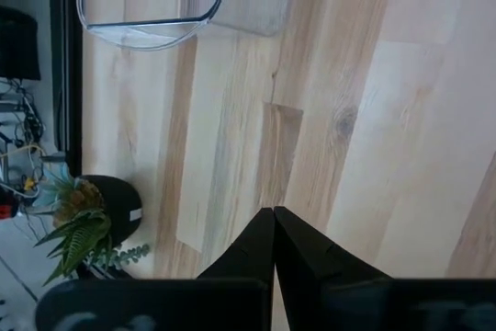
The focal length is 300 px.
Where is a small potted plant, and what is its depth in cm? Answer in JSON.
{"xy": [95, 201], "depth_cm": 34.0}
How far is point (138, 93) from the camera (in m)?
0.373
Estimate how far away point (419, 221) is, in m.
0.214
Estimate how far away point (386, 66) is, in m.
0.211
